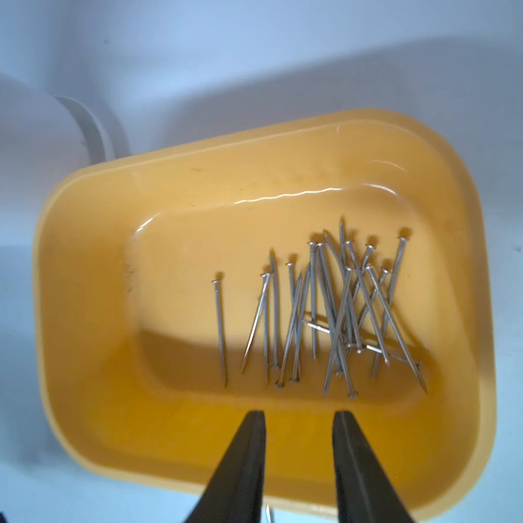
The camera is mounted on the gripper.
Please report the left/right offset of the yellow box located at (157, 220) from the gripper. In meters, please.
0.108 m to the left
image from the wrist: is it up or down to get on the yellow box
Up
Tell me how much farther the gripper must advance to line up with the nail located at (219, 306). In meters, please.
0.111 m
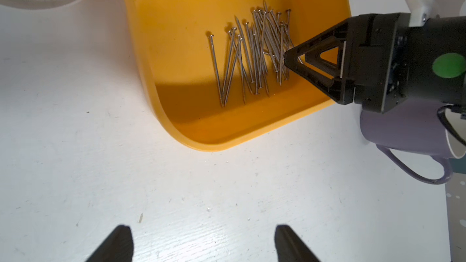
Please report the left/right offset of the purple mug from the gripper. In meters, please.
0.282 m to the right
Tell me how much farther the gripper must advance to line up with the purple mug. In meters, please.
0.199 m
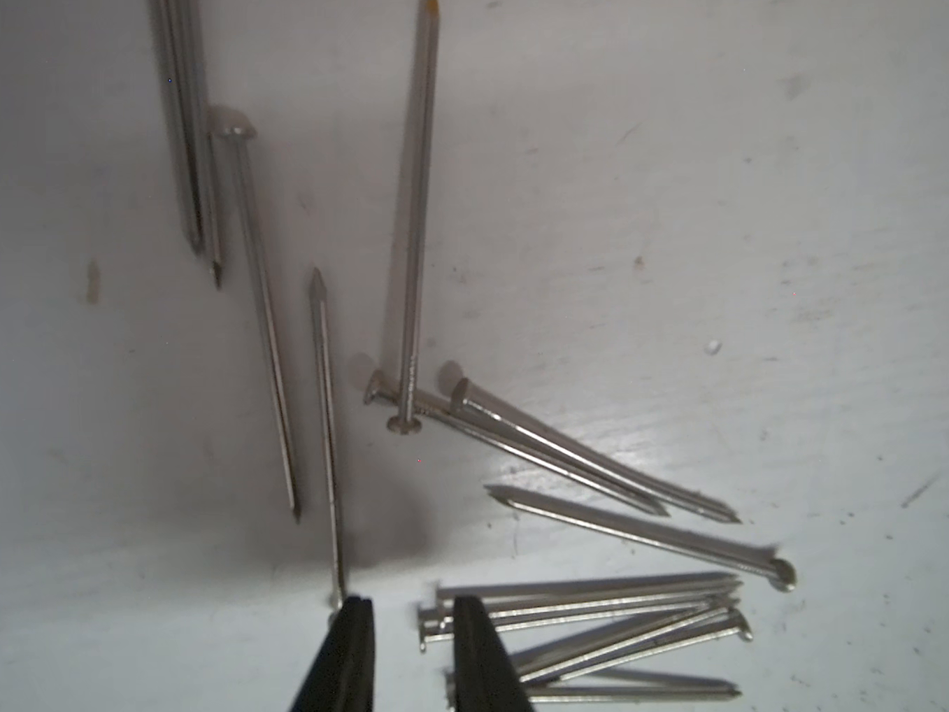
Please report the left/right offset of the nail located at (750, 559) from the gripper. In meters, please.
0.080 m to the right
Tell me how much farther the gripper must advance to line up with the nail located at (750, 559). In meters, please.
0.018 m
